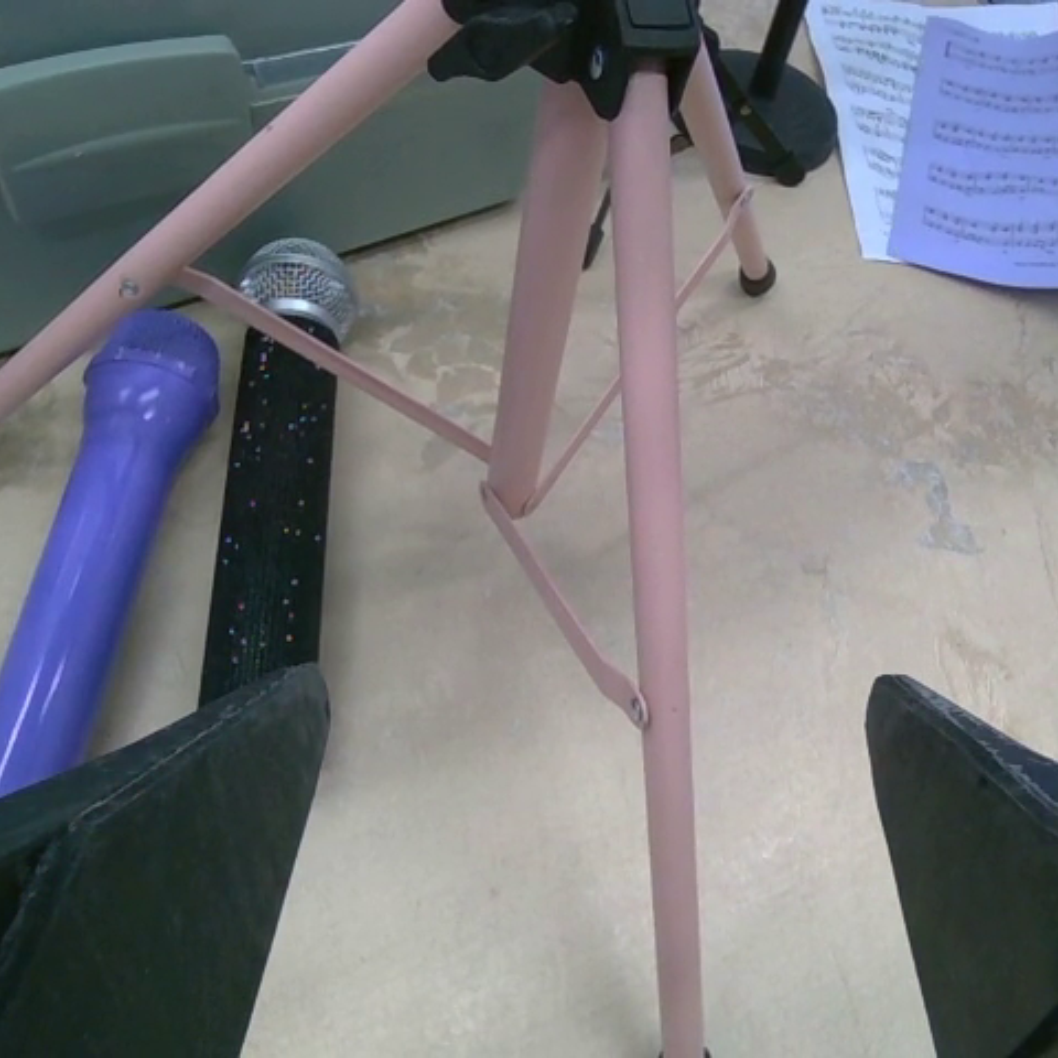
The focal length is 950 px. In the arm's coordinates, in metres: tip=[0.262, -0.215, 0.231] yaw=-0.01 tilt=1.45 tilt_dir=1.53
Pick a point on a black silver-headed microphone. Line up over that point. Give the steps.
Black silver-headed microphone: pixel (274, 486)
Spot straight below the gripper: (490, 960)
Error right in the picture ≈ -0.100 m
Error up in the picture ≈ 0.156 m
Picture right, in the arm's axes = (cos(yaw), sin(yaw)) = (cos(-0.01), sin(-0.01)) = (1.000, -0.010)
Picture up, in the arm's axes = (-sin(yaw), cos(yaw)) = (0.010, 1.000)
Move = error right × picture right + error up × picture up = -0.100 × (1.000, -0.010) + 0.156 × (0.010, 1.000) = (-0.098, 0.157) m
Goal = tip + move = (0.262, -0.215) + (-0.098, 0.157) = (0.164, -0.058) m
Length of the move = √((-0.098)² + 0.157²) = 0.185 m
Lined up before moving (within 0.02 m)? 0.185 ≥ 0.02, so no
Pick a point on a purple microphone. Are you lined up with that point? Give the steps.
Purple microphone: pixel (93, 583)
Spot straight below the gripper: (490, 960)
Error right in the picture ≈ -0.151 m
Error up in the picture ≈ 0.108 m
Picture right, in the arm's axes = (cos(yaw), sin(yaw)) = (cos(-0.01), sin(-0.01)) = (1.000, -0.010)
Picture up, in the arm's axes = (-sin(yaw), cos(yaw)) = (0.010, 1.000)
Move = error right × picture right + error up × picture up = -0.151 × (1.000, -0.010) + 0.108 × (0.010, 1.000) = (-0.150, 0.110) m
Goal = tip + move = (0.262, -0.215) + (-0.150, 0.110) = (0.112, -0.105) m
Length of the move = √((-0.150)² + 0.110²) = 0.186 m
Lined up (within 0.02 m)? 0.186 ≥ 0.02, so no
